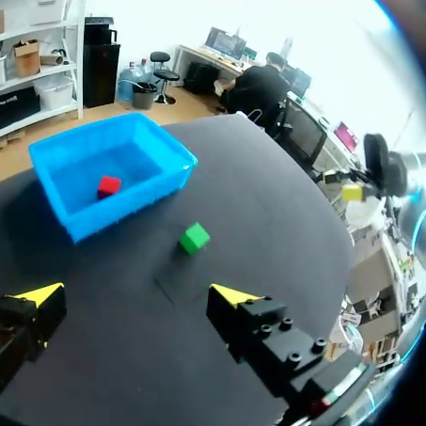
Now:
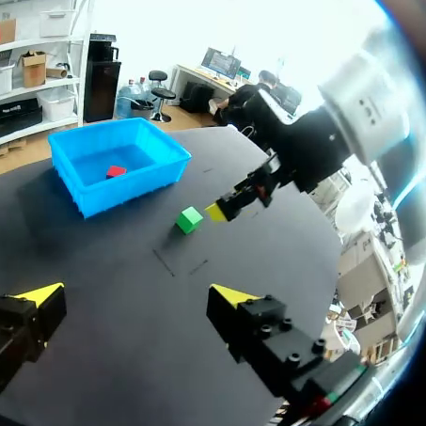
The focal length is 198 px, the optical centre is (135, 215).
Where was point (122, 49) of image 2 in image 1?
[119, 31]
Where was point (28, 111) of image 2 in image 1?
[25, 101]
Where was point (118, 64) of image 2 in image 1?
[116, 47]
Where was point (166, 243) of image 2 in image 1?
[169, 268]
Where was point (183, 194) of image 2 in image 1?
[188, 205]
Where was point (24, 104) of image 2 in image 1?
[21, 94]
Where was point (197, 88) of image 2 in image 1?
[201, 69]
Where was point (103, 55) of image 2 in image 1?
[101, 39]
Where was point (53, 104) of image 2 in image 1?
[50, 92]
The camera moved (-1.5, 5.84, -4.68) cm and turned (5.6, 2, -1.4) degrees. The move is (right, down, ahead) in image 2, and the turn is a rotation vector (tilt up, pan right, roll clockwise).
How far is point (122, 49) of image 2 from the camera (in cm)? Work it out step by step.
Match in image 1: (119, 31)
Lens distortion: too large to triangulate
Depth by eye ≈ 159.3 cm
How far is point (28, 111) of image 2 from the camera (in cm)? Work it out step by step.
Match in image 1: (25, 101)
Lens distortion: too large to triangulate
Depth by eye ≈ 137.0 cm
